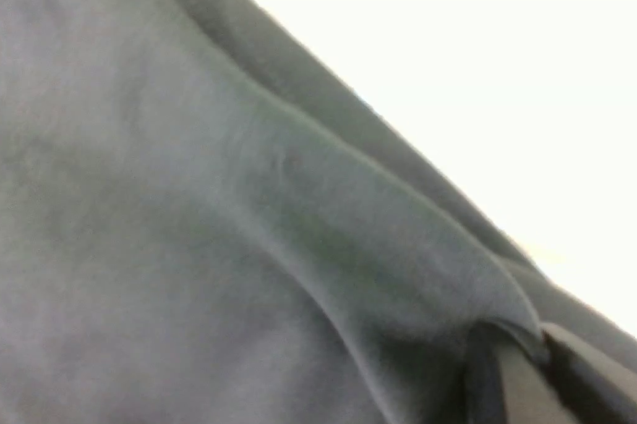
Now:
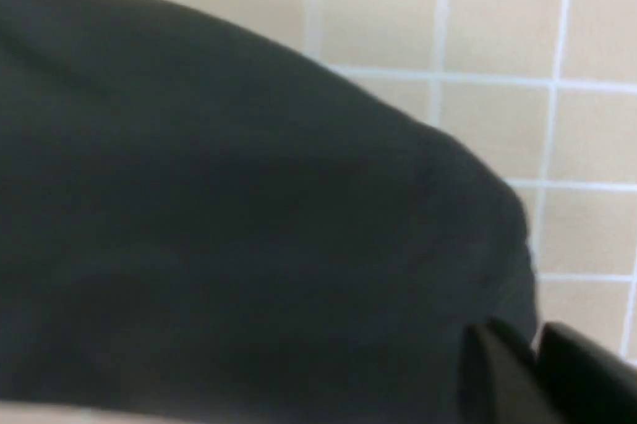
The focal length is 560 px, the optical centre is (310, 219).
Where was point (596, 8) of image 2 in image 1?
out of view
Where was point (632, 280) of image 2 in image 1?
out of view
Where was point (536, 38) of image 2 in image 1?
out of view
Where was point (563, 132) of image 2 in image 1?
out of view
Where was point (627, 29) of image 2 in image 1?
out of view
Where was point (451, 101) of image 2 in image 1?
out of view
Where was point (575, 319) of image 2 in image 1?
out of view
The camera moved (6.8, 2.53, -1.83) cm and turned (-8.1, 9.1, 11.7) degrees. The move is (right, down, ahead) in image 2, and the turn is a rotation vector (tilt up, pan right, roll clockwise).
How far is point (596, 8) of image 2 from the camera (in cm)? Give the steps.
Same point in image 1: out of view, so can't triangulate
Estimated depth ~ 21.1 cm
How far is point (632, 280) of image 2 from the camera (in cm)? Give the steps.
Same point in image 1: out of view, so can't triangulate
Estimated depth ~ 23.7 cm
